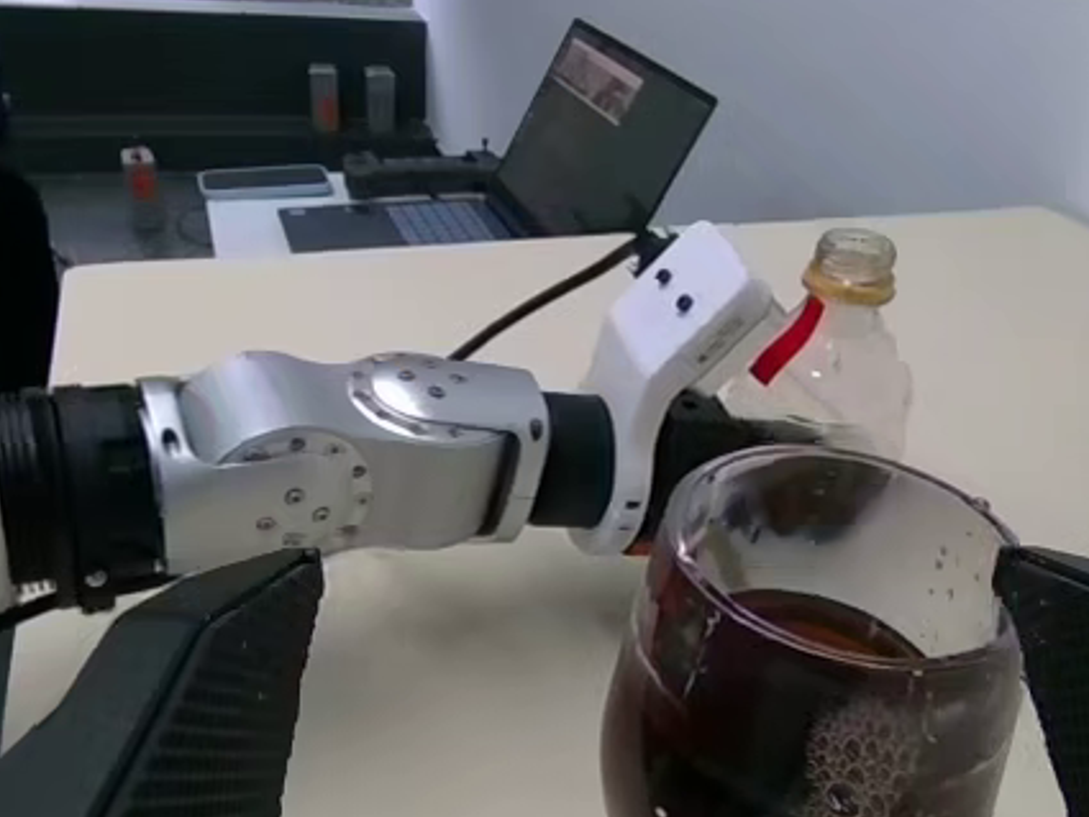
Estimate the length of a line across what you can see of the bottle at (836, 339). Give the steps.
True span: about 8.1 cm
Endpoints: (810, 425), (870, 232)
Apparent span = sqrt((870 - 810)^2 + (425 - 232)^2) = 202 px
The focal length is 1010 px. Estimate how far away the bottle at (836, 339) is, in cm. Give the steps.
Depth = focal length * true span / apparent span = 1010 * 8.1 / 202 = 40.5 cm
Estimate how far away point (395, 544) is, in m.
0.322
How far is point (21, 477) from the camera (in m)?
0.261
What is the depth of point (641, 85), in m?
1.048
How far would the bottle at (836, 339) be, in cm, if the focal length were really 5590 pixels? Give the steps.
Depth = focal length * true span / apparent span = 5590 * 8.1 / 202 = 224.2 cm
